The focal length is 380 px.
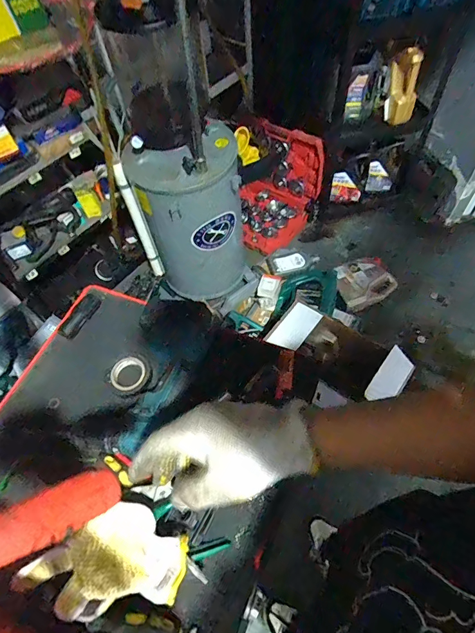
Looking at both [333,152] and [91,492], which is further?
[333,152]

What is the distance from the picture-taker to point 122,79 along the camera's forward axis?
1075 mm

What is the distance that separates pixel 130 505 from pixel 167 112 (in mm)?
1055

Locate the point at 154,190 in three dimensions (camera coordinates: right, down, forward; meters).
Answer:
(-0.268, -0.407, 1.232)

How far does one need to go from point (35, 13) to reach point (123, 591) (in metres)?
1.537

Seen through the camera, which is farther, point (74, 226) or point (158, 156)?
point (74, 226)

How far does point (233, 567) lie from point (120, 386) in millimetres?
302

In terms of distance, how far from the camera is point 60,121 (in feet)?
4.495

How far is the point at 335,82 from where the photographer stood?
156.0 centimetres

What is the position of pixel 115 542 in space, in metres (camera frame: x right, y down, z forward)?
(-0.138, 0.257, 0.434)

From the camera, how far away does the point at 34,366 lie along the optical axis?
2.173ft

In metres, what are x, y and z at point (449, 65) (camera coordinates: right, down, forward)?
(0.863, -1.021, 1.558)

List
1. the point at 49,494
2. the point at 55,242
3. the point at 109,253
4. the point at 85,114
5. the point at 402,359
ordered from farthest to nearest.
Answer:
the point at 109,253, the point at 55,242, the point at 402,359, the point at 85,114, the point at 49,494

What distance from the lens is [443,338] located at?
1.670 m

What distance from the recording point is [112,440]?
0.515 m

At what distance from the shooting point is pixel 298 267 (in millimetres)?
1774

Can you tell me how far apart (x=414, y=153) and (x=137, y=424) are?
2.010 meters

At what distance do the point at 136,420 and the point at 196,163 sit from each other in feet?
2.899

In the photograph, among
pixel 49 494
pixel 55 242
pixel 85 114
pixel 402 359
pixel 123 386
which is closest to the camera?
pixel 49 494

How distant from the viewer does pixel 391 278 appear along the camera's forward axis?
5.688 ft

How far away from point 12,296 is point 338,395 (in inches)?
61.97

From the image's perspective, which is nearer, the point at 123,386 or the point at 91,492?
the point at 91,492

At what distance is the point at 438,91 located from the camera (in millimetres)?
1736
